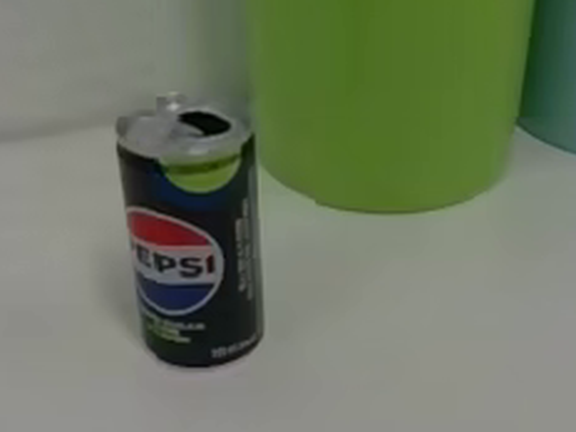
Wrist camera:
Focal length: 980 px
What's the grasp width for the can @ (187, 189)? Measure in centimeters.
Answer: 4.8
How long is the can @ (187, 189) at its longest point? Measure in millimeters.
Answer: 108
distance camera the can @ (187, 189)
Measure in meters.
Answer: 0.355
